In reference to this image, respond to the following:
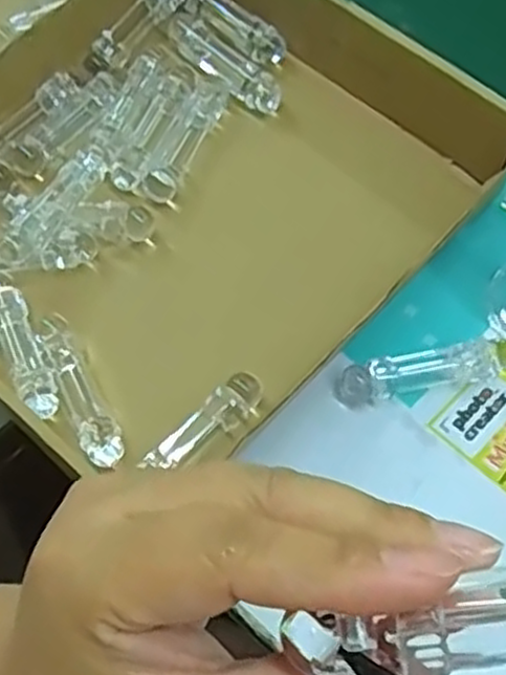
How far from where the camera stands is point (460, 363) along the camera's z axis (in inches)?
17.43

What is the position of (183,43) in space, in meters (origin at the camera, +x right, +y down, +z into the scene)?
(-0.047, -0.192, 0.550)

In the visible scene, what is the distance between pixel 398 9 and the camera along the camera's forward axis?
0.623m

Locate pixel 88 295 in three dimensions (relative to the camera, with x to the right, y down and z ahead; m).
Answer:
(-0.101, -0.024, 0.482)

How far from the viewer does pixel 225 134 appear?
20.74 inches

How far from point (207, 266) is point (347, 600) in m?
0.367

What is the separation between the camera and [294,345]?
0.489 m

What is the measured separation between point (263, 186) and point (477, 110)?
0.440 ft

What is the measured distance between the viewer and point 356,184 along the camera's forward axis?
0.519 meters

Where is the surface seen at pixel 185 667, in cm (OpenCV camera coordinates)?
(-1.5, 7.3, 16.5)

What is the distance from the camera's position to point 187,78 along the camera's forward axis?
0.530 metres

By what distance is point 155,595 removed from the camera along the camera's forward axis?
0.150 m

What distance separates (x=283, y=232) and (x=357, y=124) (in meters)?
0.090

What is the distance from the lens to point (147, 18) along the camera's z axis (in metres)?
0.549

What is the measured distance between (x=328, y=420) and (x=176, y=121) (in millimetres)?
221

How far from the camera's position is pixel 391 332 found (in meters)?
0.462

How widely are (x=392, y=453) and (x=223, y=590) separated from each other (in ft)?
0.992
